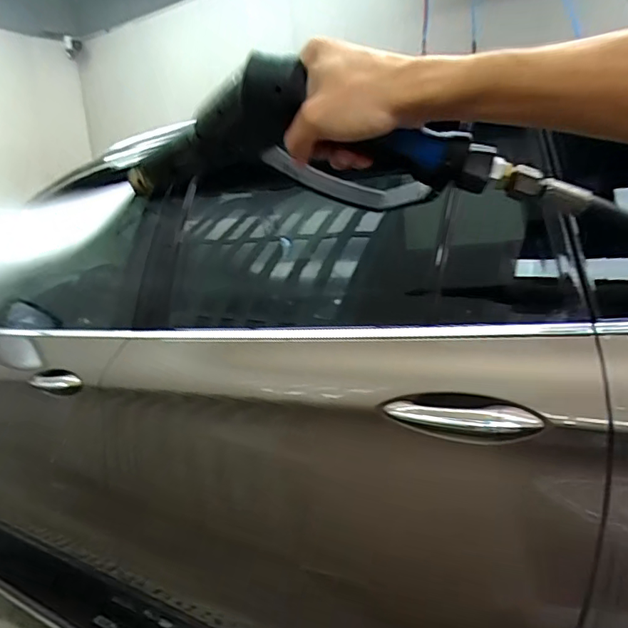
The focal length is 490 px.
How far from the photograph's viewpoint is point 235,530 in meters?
1.466

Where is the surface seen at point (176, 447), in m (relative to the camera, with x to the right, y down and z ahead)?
(-0.445, 0.431, 1.593)

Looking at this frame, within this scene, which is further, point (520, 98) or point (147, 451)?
point (147, 451)

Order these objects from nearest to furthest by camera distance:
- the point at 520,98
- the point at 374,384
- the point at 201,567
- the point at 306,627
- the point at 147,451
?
the point at 520,98 → the point at 374,384 → the point at 306,627 → the point at 201,567 → the point at 147,451

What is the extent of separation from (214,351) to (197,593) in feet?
2.638

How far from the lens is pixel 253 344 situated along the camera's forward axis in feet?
3.430

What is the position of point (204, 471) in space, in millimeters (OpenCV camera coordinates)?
(-351, 507, 1585)

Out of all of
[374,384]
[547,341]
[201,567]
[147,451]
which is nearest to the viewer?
[547,341]

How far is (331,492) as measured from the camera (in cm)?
140.5

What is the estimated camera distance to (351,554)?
1355mm

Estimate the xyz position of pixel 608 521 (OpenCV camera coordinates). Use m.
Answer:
(0.398, 0.281, 0.672)

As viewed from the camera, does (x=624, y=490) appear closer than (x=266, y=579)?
Yes

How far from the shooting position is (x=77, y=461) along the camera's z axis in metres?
1.687

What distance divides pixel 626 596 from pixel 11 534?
6.095ft

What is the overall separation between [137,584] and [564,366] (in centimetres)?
129.2

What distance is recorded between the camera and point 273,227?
5.937 ft

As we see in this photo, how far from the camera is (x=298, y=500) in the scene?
4.681 feet

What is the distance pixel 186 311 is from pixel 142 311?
344 mm

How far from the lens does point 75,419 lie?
1.599 metres

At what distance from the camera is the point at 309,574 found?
1.265 m

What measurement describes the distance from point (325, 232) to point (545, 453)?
3.972 feet

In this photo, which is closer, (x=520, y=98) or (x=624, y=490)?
(x=520, y=98)

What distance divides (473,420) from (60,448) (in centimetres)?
148.9
